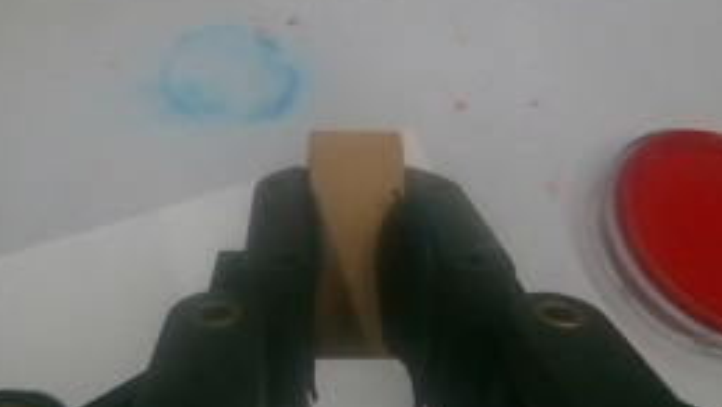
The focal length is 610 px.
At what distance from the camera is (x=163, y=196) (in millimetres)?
188

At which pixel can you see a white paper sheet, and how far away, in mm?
[90, 299], 168 mm

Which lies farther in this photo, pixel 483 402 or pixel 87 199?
pixel 87 199

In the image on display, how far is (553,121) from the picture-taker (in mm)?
234

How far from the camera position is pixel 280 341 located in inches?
3.03

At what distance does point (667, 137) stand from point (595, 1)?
0.274ft

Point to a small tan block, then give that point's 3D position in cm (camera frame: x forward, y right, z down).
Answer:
[355,227], at (9.9, -0.1, 0.4)

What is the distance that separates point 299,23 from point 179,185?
0.084 m

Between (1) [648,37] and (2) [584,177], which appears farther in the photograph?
(1) [648,37]

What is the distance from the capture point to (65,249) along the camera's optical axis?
174 mm

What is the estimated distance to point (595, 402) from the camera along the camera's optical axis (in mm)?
60

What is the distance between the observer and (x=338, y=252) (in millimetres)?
98

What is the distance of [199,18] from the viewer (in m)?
0.226

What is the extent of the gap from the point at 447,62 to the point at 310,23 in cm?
5.5

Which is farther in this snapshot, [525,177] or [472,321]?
[525,177]

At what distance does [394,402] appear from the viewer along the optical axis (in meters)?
0.170

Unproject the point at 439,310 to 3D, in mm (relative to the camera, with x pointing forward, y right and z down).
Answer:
(81, 10, 14)

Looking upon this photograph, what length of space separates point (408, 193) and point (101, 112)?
14.1 cm

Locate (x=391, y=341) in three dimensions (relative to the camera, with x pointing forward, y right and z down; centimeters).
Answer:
(9.6, 0.5, 2.2)
